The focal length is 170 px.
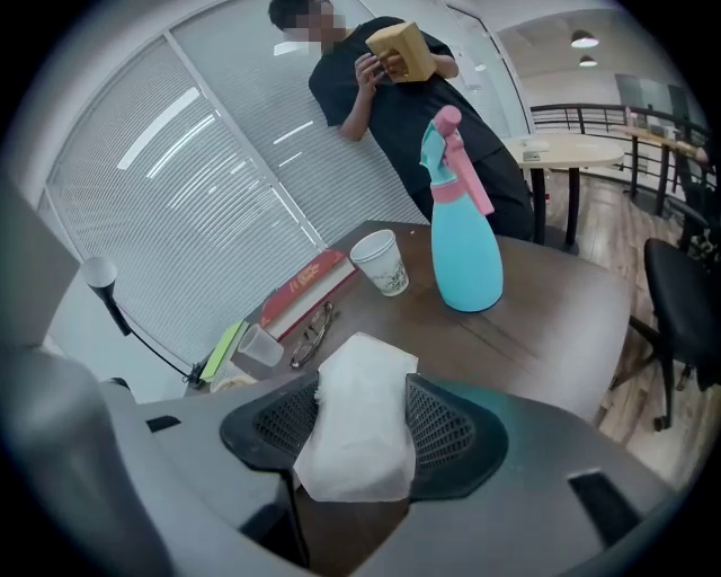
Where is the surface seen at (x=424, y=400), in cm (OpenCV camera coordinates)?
(3.1, 5.6, 7.3)

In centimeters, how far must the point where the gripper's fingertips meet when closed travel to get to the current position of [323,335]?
21.2

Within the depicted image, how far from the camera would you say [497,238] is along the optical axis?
0.242 meters

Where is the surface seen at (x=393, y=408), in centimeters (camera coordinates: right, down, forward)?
(1.9, 7.0, 8.7)

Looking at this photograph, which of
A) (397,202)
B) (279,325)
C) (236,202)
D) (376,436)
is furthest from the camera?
(397,202)

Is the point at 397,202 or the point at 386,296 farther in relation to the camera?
the point at 397,202

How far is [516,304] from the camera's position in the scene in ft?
0.510

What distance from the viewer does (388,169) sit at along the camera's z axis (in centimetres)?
77.3

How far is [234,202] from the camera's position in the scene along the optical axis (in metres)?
0.579

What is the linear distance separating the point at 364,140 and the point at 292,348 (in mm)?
930

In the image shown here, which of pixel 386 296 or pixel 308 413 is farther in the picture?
pixel 386 296

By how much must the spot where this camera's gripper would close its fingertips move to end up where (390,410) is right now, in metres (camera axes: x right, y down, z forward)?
(0.023, 0.018, -0.021)

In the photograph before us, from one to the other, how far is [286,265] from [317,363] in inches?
24.57

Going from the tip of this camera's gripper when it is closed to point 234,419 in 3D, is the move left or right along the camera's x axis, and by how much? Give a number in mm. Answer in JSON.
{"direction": "left", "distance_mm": 36}

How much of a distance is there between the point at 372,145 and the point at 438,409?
0.995m

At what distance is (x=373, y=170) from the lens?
2.459 feet

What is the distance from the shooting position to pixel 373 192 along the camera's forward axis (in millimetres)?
793

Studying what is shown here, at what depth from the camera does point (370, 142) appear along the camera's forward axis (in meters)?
0.687

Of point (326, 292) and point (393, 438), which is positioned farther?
point (326, 292)

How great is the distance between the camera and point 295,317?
38.7 cm

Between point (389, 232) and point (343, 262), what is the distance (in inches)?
6.85

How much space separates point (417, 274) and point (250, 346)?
0.334 metres

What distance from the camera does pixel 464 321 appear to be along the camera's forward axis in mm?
182

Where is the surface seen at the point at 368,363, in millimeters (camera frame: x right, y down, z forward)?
(4, 45, 97)

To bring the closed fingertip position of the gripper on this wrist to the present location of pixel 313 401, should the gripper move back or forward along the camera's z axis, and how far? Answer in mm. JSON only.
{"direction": "back", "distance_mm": 18}

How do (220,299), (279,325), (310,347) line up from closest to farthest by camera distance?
(310,347), (279,325), (220,299)

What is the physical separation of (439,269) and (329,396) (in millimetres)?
164
